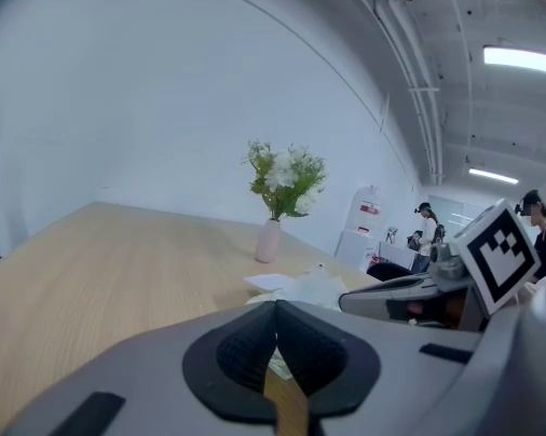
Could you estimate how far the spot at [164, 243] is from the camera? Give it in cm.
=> 37.6 centimeters
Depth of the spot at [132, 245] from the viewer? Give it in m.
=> 0.308 meters
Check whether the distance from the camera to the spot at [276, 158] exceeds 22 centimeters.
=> yep
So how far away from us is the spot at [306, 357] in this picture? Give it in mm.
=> 71 millimeters
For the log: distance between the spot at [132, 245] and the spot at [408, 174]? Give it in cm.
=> 358.9 centimeters
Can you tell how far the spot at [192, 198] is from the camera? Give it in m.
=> 0.734 meters
